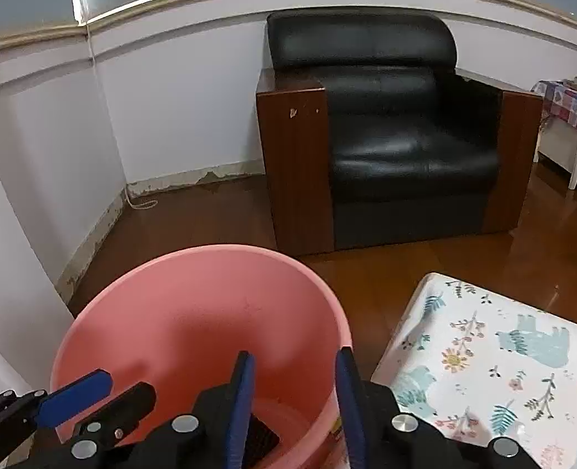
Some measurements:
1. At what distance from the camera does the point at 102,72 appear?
The depth is 1.38 metres.
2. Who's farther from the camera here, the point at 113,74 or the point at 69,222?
The point at 113,74, it's more distant.
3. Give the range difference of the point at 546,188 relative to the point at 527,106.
The point at 546,188 is 0.60 metres farther back.
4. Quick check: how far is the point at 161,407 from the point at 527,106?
About 1.18 metres.
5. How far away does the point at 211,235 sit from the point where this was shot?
Roughly 1.33 metres.
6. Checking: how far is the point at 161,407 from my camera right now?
0.32 metres.
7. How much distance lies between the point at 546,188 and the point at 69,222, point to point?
About 2.27 metres.
